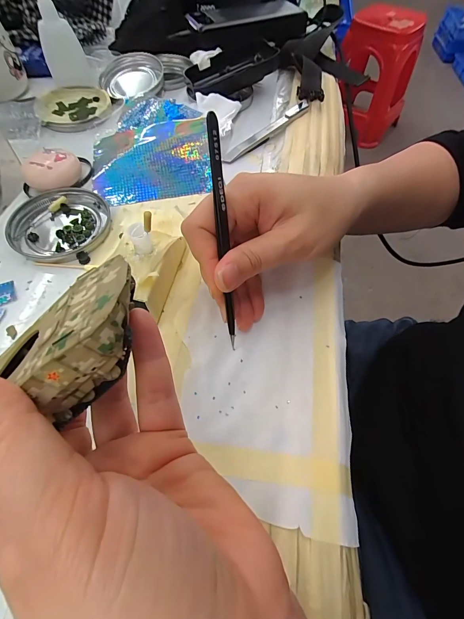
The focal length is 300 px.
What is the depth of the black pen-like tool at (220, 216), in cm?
17.7
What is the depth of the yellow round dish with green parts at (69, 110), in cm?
34.5
